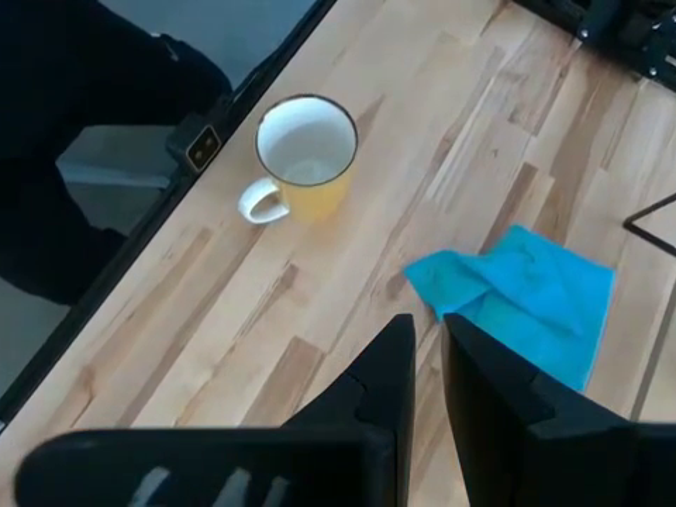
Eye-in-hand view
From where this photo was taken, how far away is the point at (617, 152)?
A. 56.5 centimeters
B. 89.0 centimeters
A
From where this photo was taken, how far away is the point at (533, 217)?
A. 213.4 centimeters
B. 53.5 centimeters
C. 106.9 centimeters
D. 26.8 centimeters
B
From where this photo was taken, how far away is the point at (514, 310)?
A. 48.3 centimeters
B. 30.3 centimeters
A
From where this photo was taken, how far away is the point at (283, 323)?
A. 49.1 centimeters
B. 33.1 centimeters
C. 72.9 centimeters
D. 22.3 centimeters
A
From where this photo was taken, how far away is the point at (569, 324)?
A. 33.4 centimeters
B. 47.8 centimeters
B
